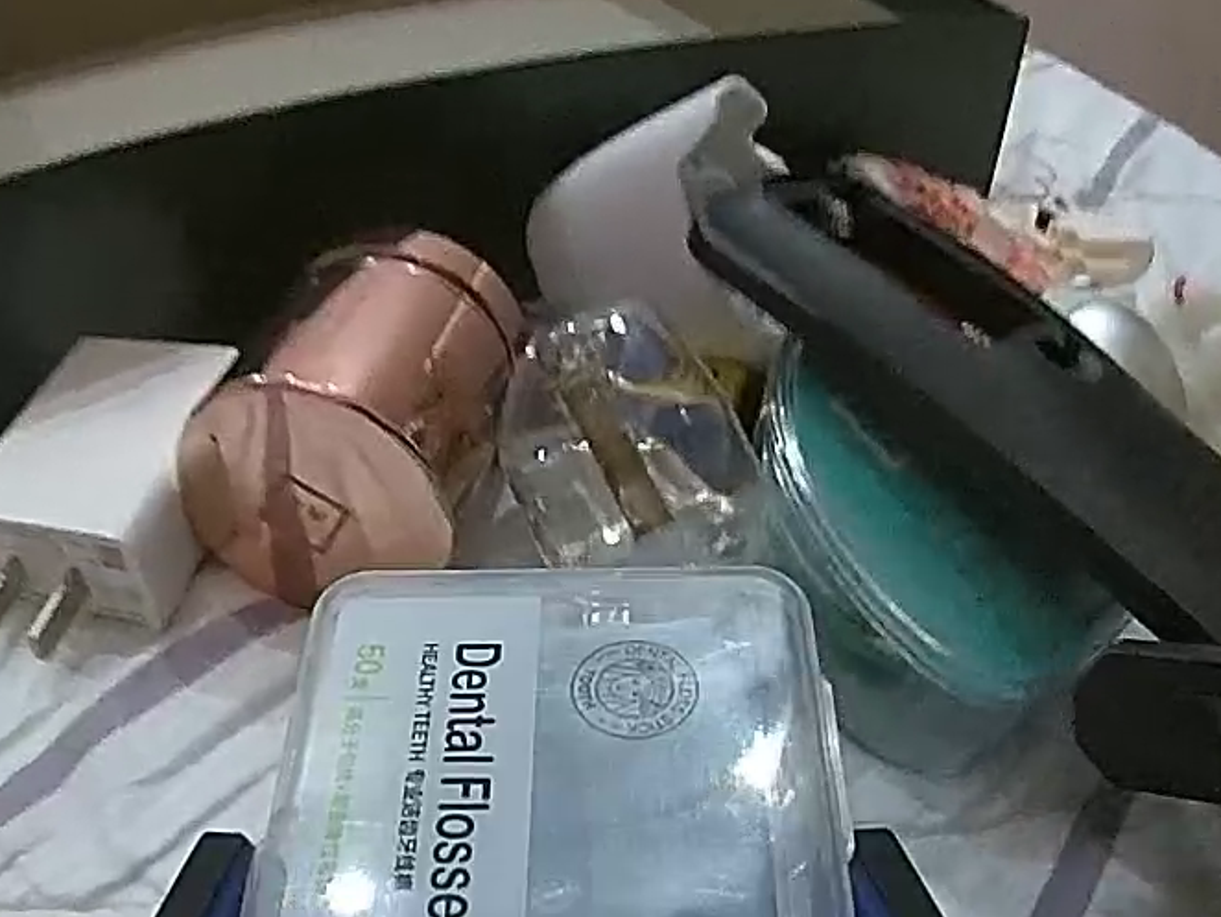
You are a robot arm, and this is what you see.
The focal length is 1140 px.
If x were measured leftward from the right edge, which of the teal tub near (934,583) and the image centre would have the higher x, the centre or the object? the centre
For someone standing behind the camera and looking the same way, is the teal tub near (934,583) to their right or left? right
